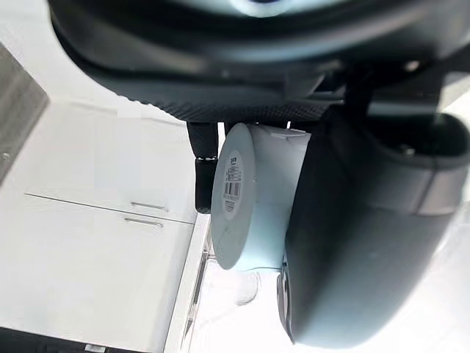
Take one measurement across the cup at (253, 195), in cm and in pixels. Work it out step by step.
Physical size: about 5.5 cm
Edges: (236, 269), (269, 127)
Size in pixels = sqrt((269 - 236)^2 + (269 - 127)^2) = 146 px
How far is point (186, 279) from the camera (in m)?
0.743
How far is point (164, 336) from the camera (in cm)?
69.3
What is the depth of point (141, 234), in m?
0.776
